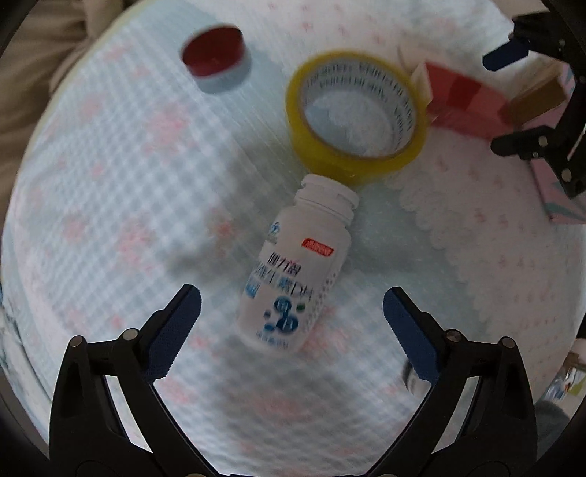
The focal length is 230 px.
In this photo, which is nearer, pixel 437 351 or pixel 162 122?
pixel 437 351

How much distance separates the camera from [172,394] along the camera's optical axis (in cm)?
16.6

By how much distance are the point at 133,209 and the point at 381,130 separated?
22.4 centimetres

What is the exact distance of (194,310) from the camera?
103 millimetres

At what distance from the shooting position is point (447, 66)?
0.154 metres

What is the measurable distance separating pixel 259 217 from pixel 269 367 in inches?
4.92

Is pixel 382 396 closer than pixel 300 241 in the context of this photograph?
No

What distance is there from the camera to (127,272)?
167 millimetres

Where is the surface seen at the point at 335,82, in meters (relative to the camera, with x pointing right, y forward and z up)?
(0.035, 0.152, 0.117)

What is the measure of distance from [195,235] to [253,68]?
15.3 cm

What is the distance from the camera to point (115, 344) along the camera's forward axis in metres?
0.055

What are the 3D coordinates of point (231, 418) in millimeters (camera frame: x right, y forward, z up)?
(-62, 164, -194)

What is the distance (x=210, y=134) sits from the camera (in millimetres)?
164

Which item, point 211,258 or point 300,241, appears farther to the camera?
point 211,258

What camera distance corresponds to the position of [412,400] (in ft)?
0.516

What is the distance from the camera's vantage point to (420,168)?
161mm

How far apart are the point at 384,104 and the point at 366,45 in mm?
79

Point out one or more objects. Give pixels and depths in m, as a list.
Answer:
- red-topped round tin (216, 55): 0.129 m
- yellow tape roll (355, 114): 0.161 m
- white pill bottle (293, 272): 0.127 m
